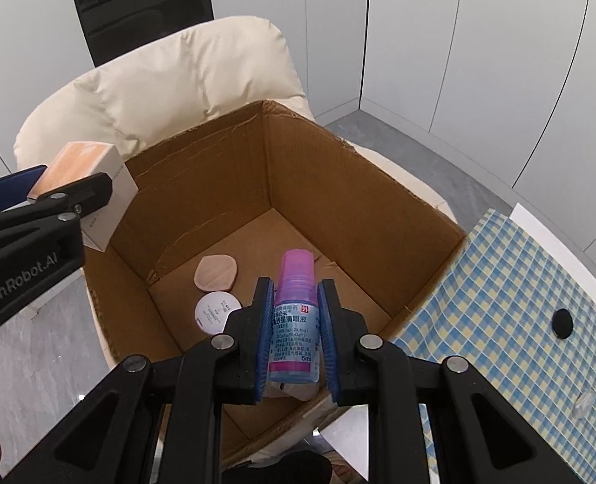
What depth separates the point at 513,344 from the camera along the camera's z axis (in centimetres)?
32.5

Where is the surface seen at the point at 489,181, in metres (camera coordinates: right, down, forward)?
(0.856, -0.249, 1.058)

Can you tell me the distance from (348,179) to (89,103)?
0.407 meters

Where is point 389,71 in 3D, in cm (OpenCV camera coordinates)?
(44.0, -78.8, 113.4)

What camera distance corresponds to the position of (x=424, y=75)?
1.006 meters

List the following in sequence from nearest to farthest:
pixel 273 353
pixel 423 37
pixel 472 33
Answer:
pixel 273 353 < pixel 472 33 < pixel 423 37

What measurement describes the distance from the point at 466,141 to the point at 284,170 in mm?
1049

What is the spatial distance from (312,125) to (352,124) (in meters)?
1.197

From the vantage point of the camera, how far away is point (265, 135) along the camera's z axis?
39.0 cm

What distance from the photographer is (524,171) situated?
0.882 m

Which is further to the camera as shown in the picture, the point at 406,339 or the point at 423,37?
the point at 423,37

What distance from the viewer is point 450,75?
90.8 centimetres

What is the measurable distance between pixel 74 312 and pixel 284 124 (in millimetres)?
1072

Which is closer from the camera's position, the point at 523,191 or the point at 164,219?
the point at 164,219

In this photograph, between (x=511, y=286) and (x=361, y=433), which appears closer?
(x=361, y=433)

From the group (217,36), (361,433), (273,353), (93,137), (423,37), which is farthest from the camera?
(423,37)

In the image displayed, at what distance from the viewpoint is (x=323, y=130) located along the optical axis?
30.5 cm

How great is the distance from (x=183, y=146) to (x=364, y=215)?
233 millimetres

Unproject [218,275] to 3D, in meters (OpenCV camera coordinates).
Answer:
(-0.121, 0.052, 0.426)

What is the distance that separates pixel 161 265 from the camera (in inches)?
16.54

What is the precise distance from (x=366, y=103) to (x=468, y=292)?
130.0cm

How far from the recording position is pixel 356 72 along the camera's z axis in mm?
1251

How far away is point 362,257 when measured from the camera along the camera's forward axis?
0.376 metres
